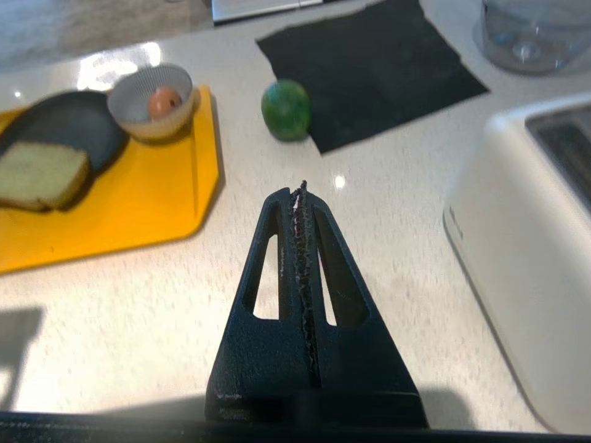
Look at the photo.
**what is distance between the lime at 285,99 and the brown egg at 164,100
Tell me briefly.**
Straight line: 16.4 centimetres.

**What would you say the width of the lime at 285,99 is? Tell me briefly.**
Best guess: 5.9 centimetres.

